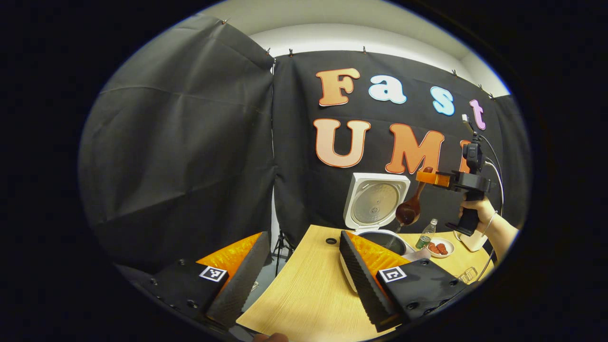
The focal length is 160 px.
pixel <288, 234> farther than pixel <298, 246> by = 47.9 centimetres
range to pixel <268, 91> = 87.0 centimetres
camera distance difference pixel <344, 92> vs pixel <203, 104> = 32.8 centimetres
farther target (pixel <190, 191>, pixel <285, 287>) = Pixel <190, 191>
